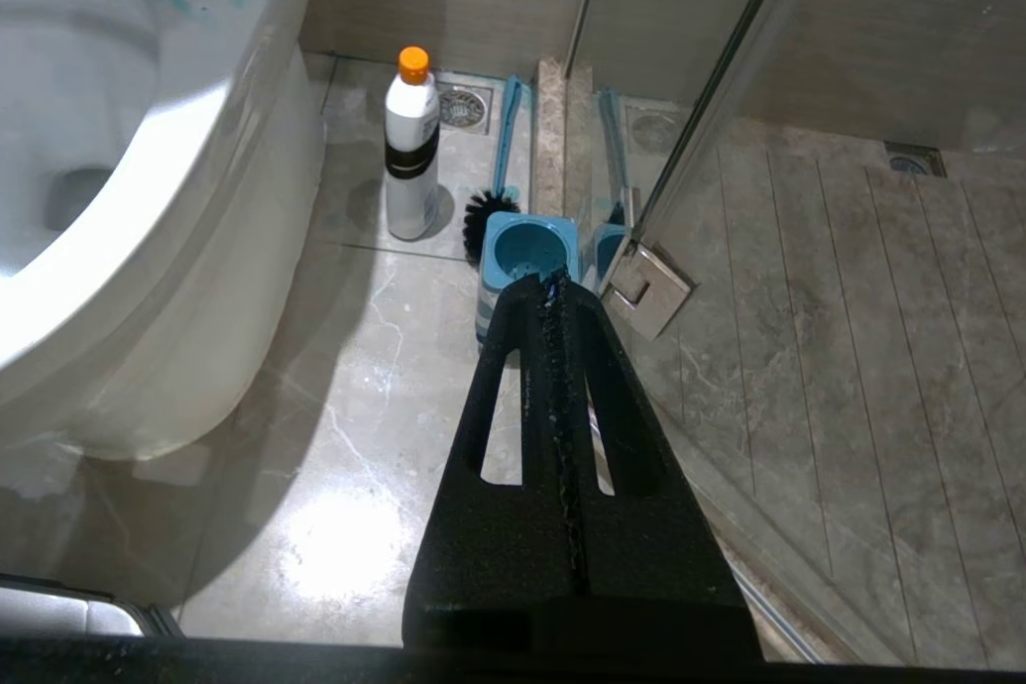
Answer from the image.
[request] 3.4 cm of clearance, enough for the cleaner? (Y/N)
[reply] N
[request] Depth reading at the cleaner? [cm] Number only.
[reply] 72.4
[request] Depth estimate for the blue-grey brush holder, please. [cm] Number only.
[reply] 73.1
